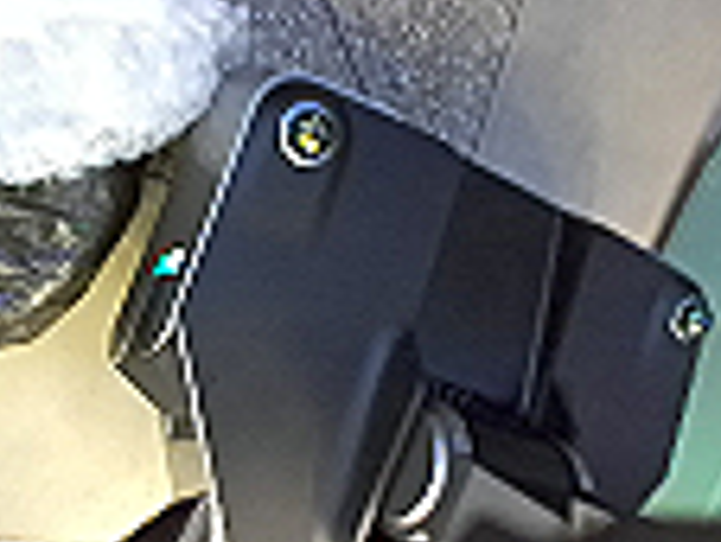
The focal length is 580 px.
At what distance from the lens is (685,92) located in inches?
45.68

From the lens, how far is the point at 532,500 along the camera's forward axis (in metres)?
0.446

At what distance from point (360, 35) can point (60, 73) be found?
1.623ft

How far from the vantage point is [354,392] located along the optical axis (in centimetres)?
50.6

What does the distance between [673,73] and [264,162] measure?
996 millimetres

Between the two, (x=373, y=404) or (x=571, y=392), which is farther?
(x=571, y=392)

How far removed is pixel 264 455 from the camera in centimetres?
47.4

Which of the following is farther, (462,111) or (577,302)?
(462,111)

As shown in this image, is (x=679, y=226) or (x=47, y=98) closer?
(x=47, y=98)

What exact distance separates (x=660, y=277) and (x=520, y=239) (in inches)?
7.21

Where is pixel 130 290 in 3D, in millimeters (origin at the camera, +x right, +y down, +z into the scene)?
(-235, 20, 571)

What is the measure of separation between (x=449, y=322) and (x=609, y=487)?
276 millimetres

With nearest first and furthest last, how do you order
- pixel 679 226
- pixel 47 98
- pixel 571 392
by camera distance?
1. pixel 47 98
2. pixel 571 392
3. pixel 679 226

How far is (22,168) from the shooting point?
450 mm

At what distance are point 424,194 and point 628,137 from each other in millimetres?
760

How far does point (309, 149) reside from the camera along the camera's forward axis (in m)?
0.480

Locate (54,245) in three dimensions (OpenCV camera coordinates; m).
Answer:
(-0.284, -0.024, 0.508)

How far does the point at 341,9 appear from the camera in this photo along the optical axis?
0.792 metres

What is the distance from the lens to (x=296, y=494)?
48.6 cm

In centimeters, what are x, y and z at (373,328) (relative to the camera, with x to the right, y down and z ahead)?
(1.0, 5.1, 51.8)

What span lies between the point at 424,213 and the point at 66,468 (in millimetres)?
574

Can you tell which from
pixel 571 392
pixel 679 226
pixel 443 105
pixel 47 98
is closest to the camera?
pixel 47 98

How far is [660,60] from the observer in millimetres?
1143
